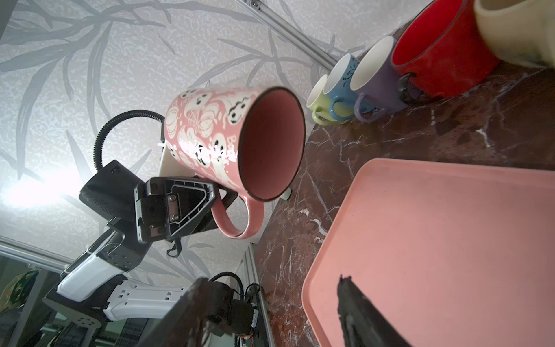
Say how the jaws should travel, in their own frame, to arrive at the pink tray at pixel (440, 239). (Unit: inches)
In the end effector's own frame, reaching the pink tray at pixel (440, 239) takes a move of 7.0 in right, 2.4 in down and 3.7 in forward.
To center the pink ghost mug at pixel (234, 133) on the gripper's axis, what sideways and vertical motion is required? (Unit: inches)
The gripper should go 1.0 in left and 2.1 in up.
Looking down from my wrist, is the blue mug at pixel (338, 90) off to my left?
no
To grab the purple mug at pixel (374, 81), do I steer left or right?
Right, as far as I can tell.
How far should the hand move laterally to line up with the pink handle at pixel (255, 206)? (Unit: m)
Estimate: 0.015 m left.
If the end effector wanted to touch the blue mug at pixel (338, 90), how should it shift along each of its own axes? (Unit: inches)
The hand-frame displacement from the fingertips to the blue mug at pixel (338, 90) is 5.2 in right, 2.1 in up and 14.2 in forward.
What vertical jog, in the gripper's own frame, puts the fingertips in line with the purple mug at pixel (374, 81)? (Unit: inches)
The up/down move of the end effector in its own frame that lines it up with the purple mug at pixel (374, 81) is 2.9 in up.
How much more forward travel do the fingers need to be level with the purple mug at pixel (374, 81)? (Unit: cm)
Roughly 27.5 cm.
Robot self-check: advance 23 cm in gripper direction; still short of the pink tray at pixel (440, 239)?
no
